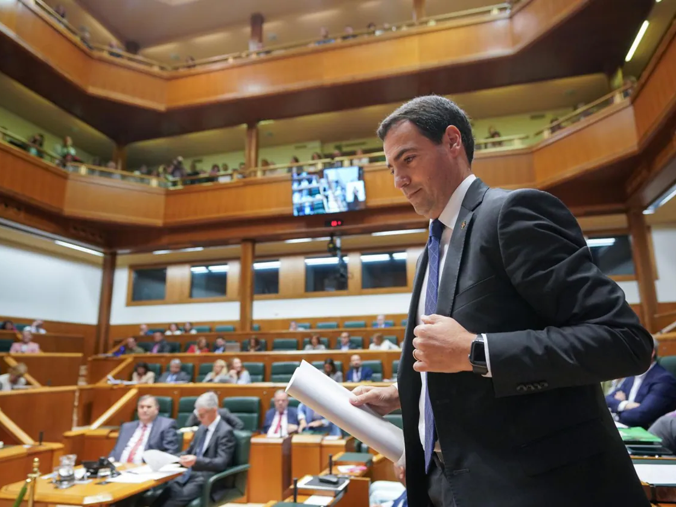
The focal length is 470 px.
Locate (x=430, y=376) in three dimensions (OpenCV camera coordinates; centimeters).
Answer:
(14, 19, 73)

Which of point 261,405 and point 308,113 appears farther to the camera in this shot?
point 308,113

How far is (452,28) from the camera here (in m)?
7.96

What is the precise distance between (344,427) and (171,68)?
34.3 feet

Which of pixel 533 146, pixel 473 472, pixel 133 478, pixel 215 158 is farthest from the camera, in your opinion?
pixel 215 158

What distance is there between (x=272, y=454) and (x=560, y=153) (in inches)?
232

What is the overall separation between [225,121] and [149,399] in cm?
739

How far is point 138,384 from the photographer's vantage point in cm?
558

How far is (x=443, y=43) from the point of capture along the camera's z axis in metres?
7.99

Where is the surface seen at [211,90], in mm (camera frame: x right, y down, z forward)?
(-2456, -3172, 9129)

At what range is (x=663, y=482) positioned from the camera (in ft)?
3.32

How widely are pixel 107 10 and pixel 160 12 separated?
110cm

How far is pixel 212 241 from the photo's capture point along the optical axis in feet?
30.4

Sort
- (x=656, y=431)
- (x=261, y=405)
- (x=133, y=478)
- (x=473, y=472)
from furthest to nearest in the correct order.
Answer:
(x=261, y=405) > (x=133, y=478) > (x=656, y=431) > (x=473, y=472)

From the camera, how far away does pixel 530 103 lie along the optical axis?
32.0 ft

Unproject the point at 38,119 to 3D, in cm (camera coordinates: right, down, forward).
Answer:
(-633, -284, 998)

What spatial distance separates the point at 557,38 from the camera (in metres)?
7.19

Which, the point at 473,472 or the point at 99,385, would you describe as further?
the point at 99,385

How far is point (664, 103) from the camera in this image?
5.04m

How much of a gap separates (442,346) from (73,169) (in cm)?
923

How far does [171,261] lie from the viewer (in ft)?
37.1

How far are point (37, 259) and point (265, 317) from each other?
15.6 feet

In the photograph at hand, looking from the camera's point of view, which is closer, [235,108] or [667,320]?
[667,320]
